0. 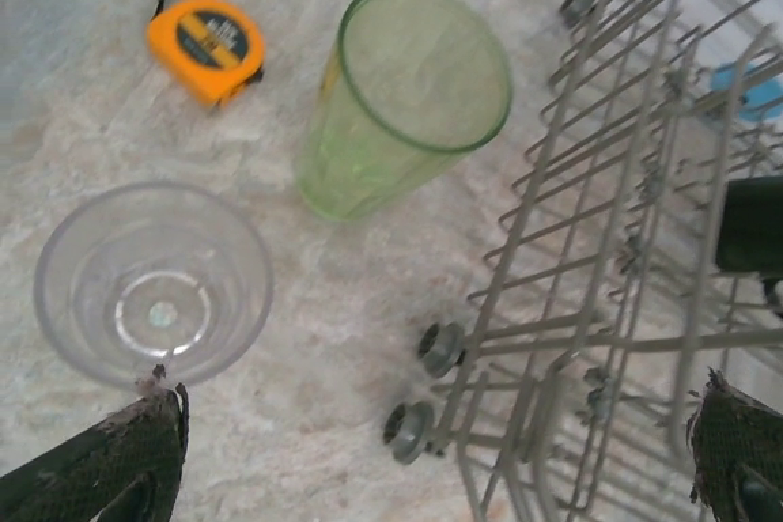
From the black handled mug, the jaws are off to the left as seen in the photo.
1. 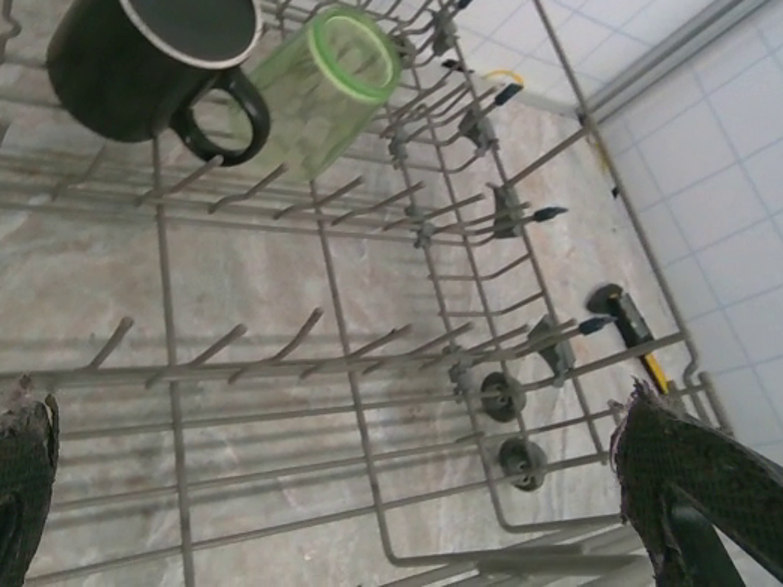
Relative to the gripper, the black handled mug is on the left.
